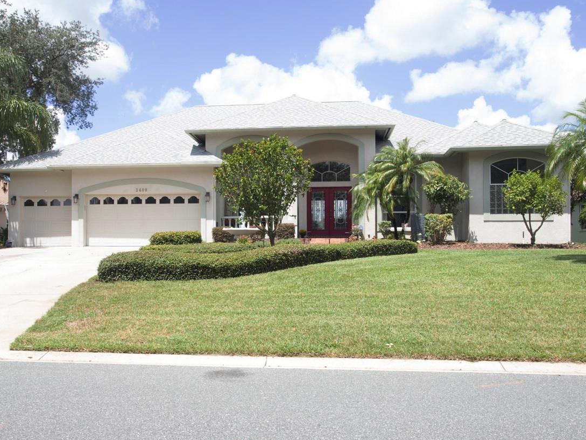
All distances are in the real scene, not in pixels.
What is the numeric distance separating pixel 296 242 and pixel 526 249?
7754 mm

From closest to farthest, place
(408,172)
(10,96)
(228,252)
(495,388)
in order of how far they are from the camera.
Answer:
(495,388)
(228,252)
(408,172)
(10,96)

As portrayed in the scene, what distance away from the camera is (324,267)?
12394mm

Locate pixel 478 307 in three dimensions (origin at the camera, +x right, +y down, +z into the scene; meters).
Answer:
(3.12, 1.47, 8.33)

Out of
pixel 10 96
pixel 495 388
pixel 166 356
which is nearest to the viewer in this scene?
pixel 495 388

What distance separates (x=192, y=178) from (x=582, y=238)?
18.4 meters

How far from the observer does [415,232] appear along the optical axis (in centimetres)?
2045

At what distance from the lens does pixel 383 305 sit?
8.68 metres

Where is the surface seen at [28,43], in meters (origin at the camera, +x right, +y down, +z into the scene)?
(-15.00, -9.99, 28.07)

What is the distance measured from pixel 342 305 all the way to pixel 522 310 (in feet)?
9.70

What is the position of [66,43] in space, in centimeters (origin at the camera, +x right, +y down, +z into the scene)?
(-1343, -1045, 2936)

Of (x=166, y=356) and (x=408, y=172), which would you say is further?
(x=408, y=172)

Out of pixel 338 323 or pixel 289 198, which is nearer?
pixel 338 323

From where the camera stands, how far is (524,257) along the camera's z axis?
44.1 ft

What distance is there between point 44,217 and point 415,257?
17079 millimetres

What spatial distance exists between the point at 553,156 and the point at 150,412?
11.5 m

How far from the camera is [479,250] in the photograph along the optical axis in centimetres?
1565

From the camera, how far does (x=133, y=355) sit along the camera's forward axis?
256 inches

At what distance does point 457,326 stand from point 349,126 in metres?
14.0

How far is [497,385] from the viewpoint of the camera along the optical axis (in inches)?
209

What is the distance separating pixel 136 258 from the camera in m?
11.6

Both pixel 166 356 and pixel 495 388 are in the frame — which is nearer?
pixel 495 388

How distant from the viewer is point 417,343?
659 centimetres
